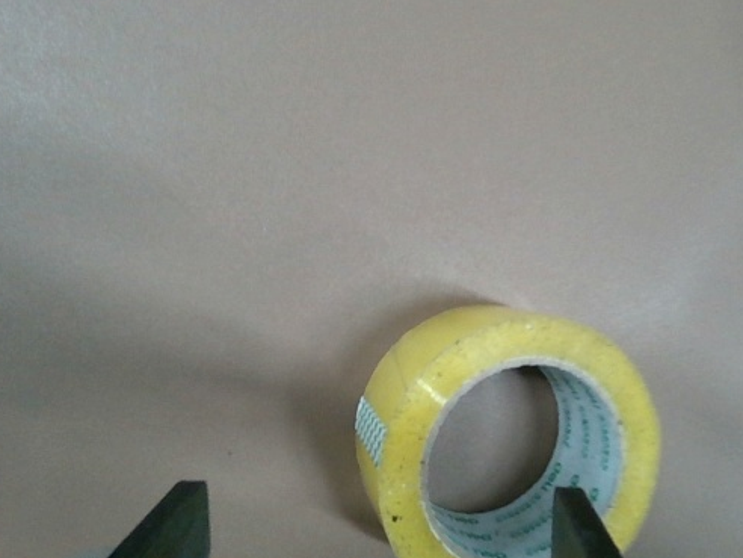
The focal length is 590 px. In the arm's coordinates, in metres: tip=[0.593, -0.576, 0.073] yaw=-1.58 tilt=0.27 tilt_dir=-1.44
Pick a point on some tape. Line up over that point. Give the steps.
Tape: pixel (429, 427)
Where the gripper would land: (343, 441)
Gap right in the picture ≈ 0.022 m
Gap up in the picture ≈ 0.017 m
Picture right, in the arm's axes = (cos(yaw), sin(yaw)) = (cos(-1.58), sin(-1.58)) = (-0.009, -1.000)
Picture up, in the arm's axes = (-sin(yaw), cos(yaw)) = (1.000, -0.009)
Move = gap right * picture right + gap up * picture up = 0.022 * (-0.009, -1.000) + 0.017 * (1.000, -0.009) = (0.017, -0.022) m
Target = tip + move = (0.593, -0.576) + (0.017, -0.022) = (0.610, -0.598) m
Length of the move = sqrt(0.017^2 + (-0.022)^2) = 0.028 m
Lined up before moving (within 0.02 m)? 0.028 >= 0.02, so no
